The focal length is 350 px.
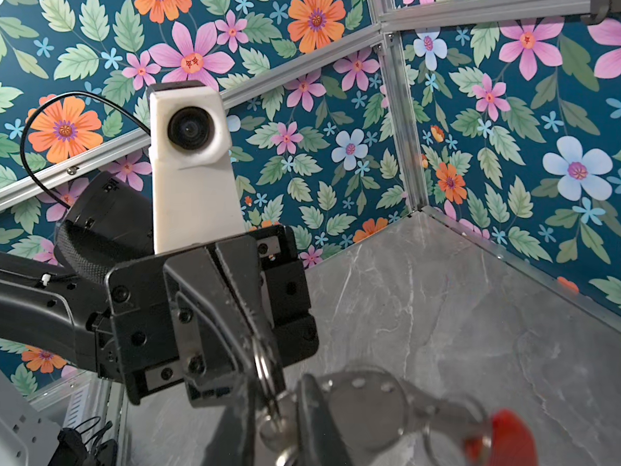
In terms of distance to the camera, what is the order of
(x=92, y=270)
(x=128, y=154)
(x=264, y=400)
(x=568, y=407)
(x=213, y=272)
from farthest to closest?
1. (x=128, y=154)
2. (x=568, y=407)
3. (x=92, y=270)
4. (x=213, y=272)
5. (x=264, y=400)

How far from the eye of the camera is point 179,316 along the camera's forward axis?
163 millimetres

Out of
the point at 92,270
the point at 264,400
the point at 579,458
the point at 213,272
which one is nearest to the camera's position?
the point at 264,400

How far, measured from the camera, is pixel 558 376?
0.497 m

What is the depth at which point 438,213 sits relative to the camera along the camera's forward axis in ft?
2.741

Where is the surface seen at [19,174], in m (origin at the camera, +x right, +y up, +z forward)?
(-0.518, 0.097, 0.563)

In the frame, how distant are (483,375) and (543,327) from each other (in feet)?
0.369

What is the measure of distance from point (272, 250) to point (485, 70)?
0.510 metres

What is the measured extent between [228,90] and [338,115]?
249 millimetres

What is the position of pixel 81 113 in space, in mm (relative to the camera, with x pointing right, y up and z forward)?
(-407, 197, 562)

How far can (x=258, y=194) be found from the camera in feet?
2.480

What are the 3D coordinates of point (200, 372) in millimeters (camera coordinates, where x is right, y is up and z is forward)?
(-51, -59, 164)

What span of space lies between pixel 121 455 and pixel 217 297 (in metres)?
0.597

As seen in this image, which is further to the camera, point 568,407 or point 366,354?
point 366,354

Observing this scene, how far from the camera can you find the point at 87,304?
259mm

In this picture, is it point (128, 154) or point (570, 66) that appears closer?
point (570, 66)

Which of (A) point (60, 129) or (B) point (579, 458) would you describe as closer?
(B) point (579, 458)

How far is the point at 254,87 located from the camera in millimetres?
633

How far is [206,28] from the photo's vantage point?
0.584 metres

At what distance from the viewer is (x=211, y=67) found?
61.3 cm

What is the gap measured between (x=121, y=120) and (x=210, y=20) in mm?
234

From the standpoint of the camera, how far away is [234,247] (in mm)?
171

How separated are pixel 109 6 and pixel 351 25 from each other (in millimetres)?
447
